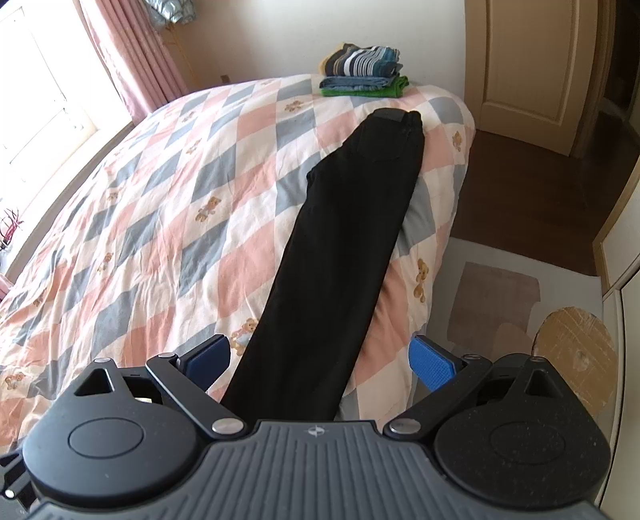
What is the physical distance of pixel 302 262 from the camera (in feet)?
1.687

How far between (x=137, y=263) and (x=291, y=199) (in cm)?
41.2

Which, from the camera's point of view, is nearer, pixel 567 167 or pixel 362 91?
pixel 362 91

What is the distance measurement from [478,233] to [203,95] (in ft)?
4.635

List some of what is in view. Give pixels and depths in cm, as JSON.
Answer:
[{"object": "wooden door", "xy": [531, 67], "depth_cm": 101.1}]

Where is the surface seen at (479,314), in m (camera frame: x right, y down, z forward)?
(0.567, 0.138, 0.951)

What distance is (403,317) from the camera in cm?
44.8

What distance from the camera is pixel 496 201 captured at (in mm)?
1216

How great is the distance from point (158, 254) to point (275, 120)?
53.1 cm

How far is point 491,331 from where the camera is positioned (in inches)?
35.78

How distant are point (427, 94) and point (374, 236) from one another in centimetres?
65.0

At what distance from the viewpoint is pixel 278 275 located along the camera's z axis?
51.3 cm

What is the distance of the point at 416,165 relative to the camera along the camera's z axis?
59.7 centimetres

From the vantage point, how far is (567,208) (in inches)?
43.86

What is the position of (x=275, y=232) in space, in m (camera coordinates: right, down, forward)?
(-0.086, -0.082, 0.576)

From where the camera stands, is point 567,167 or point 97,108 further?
point 97,108

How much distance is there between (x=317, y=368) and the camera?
1.356 ft

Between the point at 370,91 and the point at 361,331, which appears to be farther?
the point at 370,91
